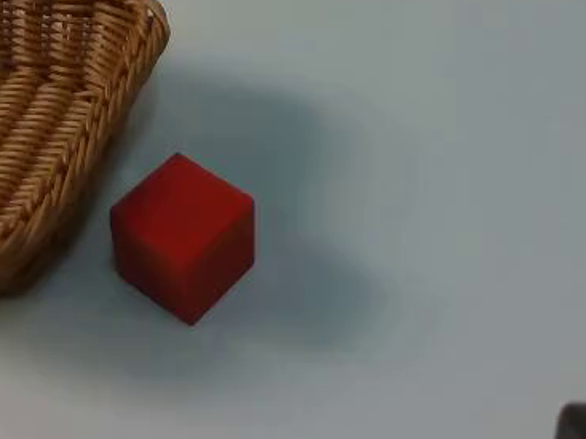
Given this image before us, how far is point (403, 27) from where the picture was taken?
0.60 metres

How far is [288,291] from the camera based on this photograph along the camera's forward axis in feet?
1.54

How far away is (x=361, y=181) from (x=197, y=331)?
0.418 ft

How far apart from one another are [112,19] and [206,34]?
94 millimetres

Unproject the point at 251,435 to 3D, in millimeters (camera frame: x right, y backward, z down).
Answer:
(-18, -419, 93)

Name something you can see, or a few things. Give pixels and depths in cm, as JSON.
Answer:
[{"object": "cube", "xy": [184, 237], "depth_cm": 43.0}]

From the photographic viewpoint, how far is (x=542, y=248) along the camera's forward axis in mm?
491

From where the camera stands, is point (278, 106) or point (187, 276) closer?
point (187, 276)

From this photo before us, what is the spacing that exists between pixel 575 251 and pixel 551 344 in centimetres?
5.9

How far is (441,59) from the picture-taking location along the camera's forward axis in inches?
23.04

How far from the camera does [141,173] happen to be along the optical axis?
20.44 inches

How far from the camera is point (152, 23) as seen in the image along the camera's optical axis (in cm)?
49.6

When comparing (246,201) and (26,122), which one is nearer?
(246,201)

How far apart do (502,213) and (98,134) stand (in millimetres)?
209

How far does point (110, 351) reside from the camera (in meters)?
0.45

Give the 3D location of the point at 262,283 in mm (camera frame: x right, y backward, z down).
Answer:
(-15, -473, 31)

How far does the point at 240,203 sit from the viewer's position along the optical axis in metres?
0.44
